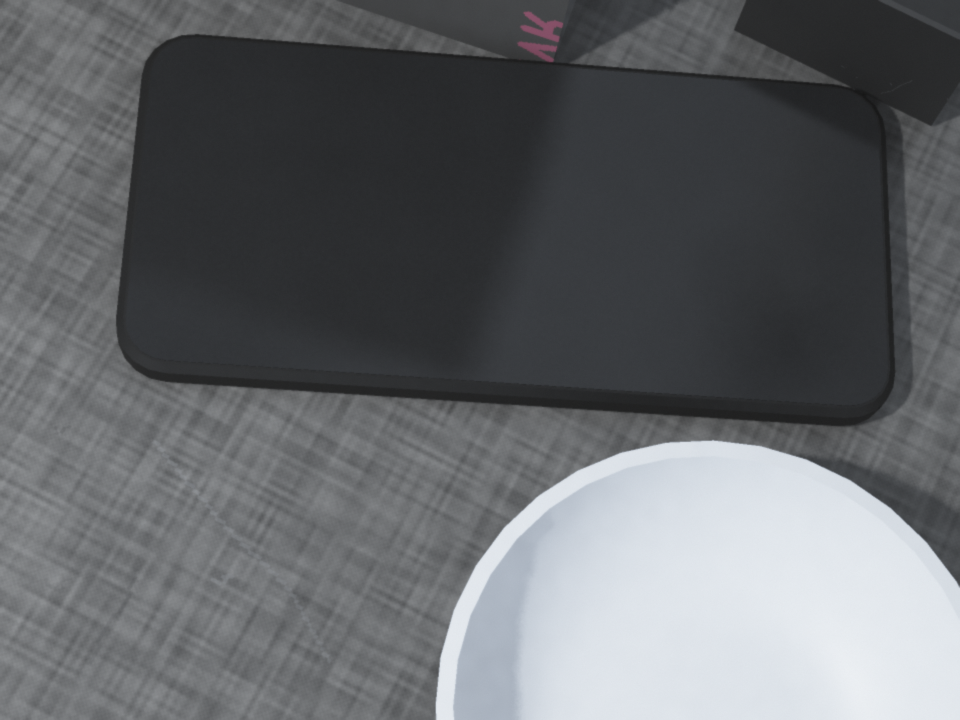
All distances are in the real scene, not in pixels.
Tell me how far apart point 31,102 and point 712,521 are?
16.3cm

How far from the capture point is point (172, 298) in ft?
1.323

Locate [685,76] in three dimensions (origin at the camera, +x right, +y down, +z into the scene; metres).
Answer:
(0.043, -0.059, 0.432)

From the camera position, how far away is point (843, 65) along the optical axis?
43.8 cm

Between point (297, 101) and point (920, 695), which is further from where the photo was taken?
point (297, 101)

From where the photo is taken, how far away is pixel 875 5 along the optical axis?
41.5 centimetres

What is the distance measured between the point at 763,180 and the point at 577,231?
41 millimetres

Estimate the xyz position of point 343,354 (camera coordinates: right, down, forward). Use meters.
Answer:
(-0.026, -0.001, 0.402)

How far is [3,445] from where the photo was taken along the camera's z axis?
0.398 m

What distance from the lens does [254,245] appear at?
0.409 metres

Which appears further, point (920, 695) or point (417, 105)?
point (417, 105)

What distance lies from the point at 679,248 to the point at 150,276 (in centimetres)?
10.5

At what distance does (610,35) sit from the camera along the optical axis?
0.443 meters

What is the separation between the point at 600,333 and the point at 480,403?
0.090 ft

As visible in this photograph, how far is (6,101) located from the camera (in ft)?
1.391

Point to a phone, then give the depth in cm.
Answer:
[507,233], 41.5 cm

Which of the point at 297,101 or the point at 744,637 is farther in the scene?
the point at 297,101

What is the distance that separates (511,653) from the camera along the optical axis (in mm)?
381
